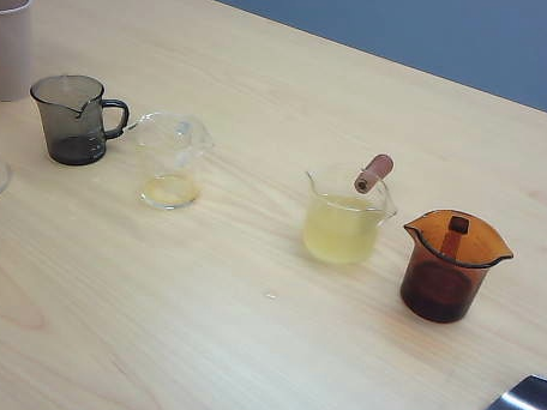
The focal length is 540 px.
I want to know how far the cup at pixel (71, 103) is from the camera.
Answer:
0.490 m.
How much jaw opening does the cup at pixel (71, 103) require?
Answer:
0.072 m.
